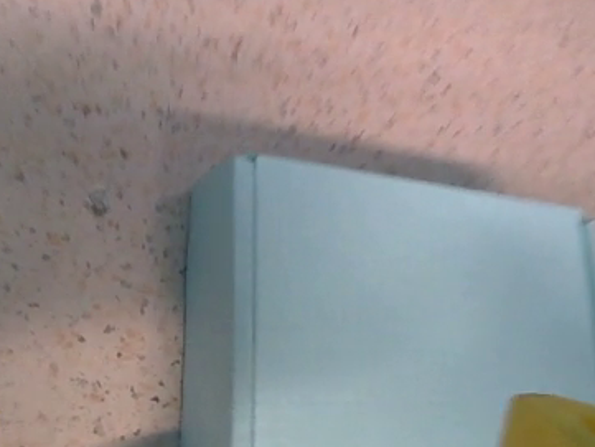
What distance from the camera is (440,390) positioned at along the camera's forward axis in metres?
0.208

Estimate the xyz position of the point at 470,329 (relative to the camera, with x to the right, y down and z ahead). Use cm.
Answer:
(5.6, 3.4, 21.9)

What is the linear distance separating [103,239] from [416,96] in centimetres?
15.5

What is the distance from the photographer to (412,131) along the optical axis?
28.2 cm

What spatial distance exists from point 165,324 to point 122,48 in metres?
0.098

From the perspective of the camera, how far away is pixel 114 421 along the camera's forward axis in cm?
19.5

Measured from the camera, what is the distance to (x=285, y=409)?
0.180 metres

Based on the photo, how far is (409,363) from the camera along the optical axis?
0.204m

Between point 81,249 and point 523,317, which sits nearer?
point 81,249

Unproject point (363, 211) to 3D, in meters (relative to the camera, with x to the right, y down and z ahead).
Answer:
(0.020, -0.004, 0.207)

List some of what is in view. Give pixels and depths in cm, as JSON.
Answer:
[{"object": "box", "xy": [401, 338], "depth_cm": 20.4}]

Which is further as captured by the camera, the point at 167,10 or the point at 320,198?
the point at 167,10

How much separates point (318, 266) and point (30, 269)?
0.088 metres

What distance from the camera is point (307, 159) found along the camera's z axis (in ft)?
0.824

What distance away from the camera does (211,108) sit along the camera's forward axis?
0.234 m

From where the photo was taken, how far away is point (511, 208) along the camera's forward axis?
241mm

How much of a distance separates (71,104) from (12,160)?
0.092 ft

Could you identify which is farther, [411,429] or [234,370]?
[411,429]
